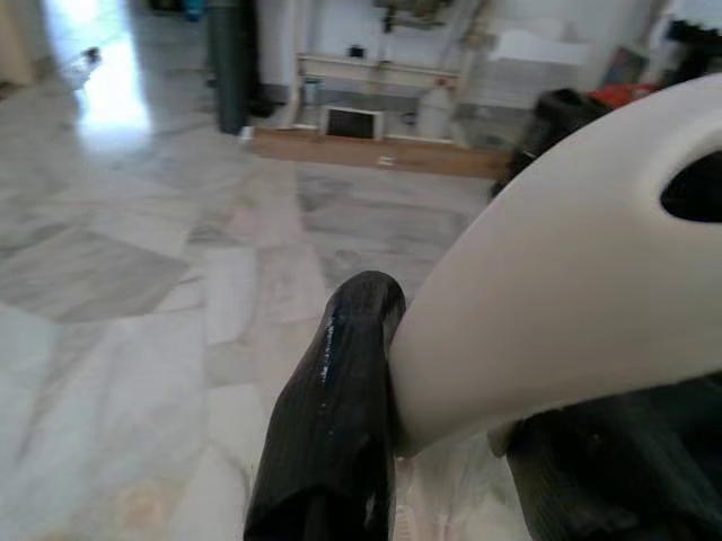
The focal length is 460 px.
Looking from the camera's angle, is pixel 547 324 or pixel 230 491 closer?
pixel 547 324

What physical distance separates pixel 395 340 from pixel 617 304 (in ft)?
0.109

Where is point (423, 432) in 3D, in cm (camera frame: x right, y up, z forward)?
(0.9, -2.5, 6.8)

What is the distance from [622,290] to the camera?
66mm

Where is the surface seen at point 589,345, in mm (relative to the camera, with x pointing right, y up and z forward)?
(36, -12, 71)

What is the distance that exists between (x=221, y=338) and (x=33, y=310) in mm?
427

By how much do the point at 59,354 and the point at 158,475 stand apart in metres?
0.353

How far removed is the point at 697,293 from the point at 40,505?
3.181ft

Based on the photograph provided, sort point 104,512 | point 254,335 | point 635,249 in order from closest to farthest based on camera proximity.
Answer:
point 635,249
point 104,512
point 254,335

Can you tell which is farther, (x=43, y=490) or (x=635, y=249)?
(x=43, y=490)

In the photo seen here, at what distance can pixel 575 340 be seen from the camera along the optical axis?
0.236ft

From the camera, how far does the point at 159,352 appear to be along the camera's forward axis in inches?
37.74

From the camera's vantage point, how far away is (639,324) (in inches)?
2.60

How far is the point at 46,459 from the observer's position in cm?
79.0

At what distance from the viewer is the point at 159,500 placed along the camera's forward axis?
758 mm

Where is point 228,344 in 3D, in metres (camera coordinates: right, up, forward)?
(-0.288, -0.172, 0.993)

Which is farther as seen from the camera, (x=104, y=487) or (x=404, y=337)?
(x=104, y=487)

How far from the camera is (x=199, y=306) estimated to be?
1076 mm

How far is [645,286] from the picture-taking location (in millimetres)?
64

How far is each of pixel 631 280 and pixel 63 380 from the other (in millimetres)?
1054

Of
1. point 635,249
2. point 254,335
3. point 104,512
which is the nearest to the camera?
point 635,249

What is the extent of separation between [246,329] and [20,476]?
0.460 m

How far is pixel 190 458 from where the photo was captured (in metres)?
0.808
